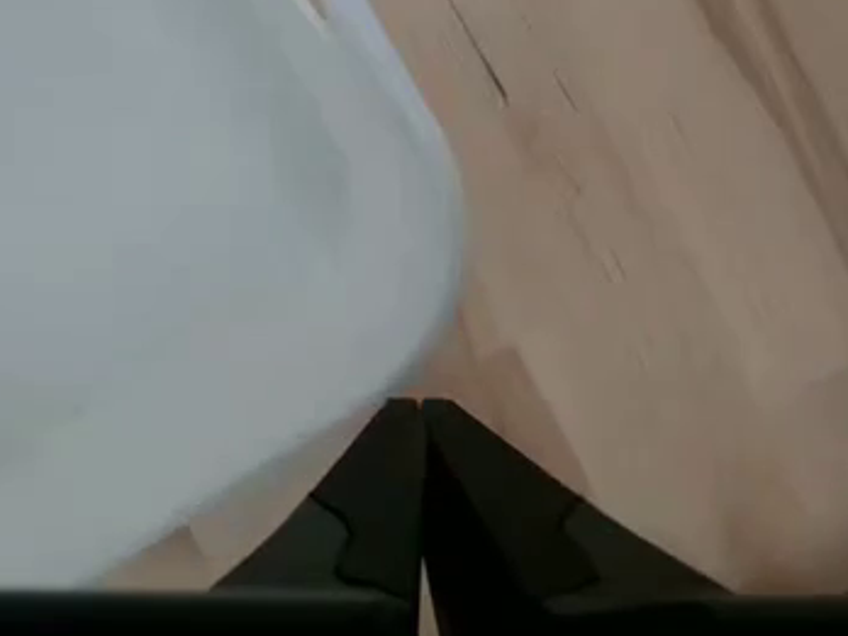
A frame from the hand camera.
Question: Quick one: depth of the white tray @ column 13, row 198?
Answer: 7 in

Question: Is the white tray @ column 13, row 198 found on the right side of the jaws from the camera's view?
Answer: no

